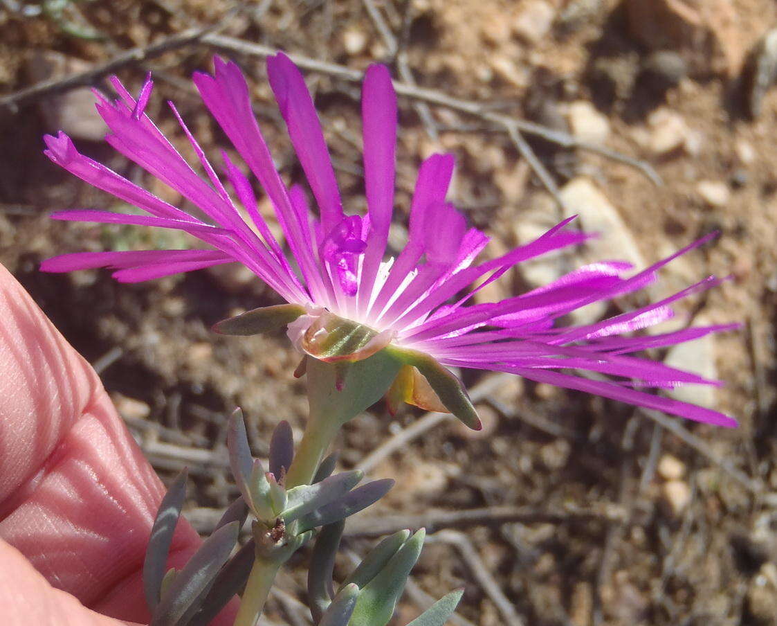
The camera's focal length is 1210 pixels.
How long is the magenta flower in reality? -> 5.0 centimetres
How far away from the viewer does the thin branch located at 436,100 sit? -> 15.1 centimetres
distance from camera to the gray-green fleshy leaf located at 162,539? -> 8.9 centimetres
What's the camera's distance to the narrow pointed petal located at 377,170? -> 7.9 centimetres
